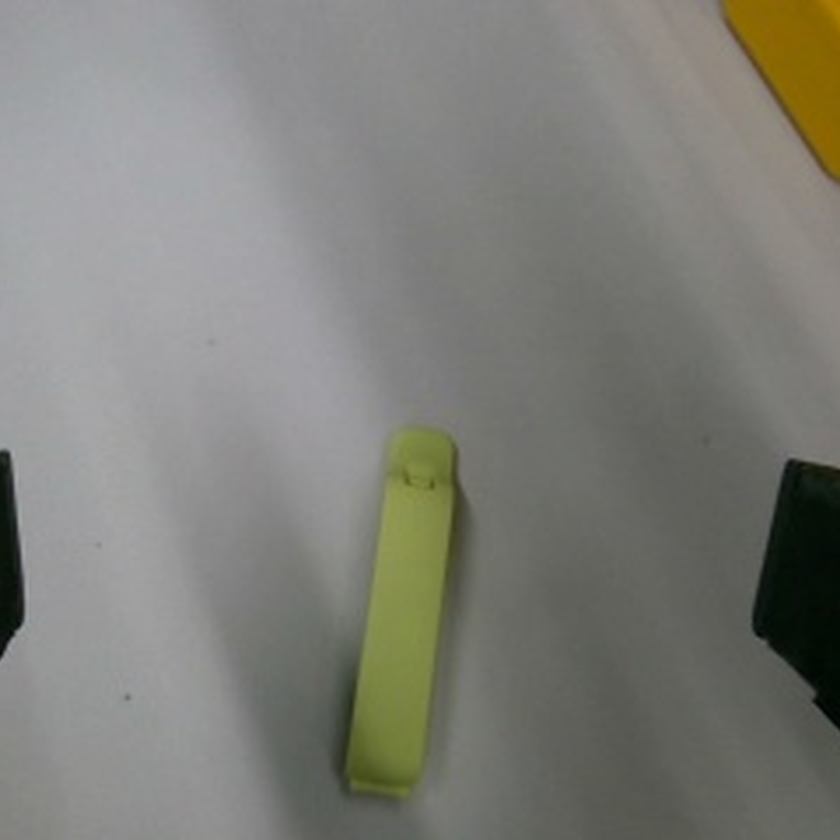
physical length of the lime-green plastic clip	3 inches
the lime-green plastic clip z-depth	5 inches
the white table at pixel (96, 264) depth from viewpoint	7 inches
